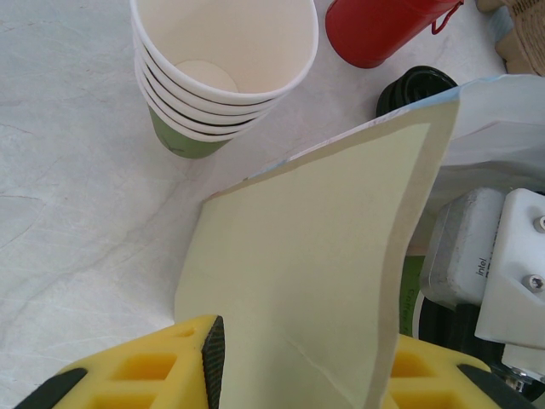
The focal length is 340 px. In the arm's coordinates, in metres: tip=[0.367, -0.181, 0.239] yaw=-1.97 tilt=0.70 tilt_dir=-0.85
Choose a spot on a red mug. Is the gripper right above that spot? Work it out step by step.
Red mug: pixel (383, 30)
Where the gripper would land: (188, 286)
Gap right in the image: about 0.177 m
Gap up in the image: about 0.244 m
Image right, in the arm's axes = (cos(yaw), sin(yaw)) = (cos(-1.97), sin(-1.97)) = (-0.389, -0.921)
Image up, in the arm's axes = (-sin(yaw), cos(yaw)) = (0.921, -0.389)
Move = gap right * image right + gap up * image up = 0.177 * (-0.389, -0.921) + 0.244 * (0.921, -0.389) = (0.156, -0.258) m
Target = tip + move = (0.367, -0.181) + (0.156, -0.258) = (0.523, -0.439) m
Distance to move = sqrt(0.156^2 + (-0.258)^2) = 0.301 m
Lined up (within 0.02 m)? 0.301 >= 0.02, so no
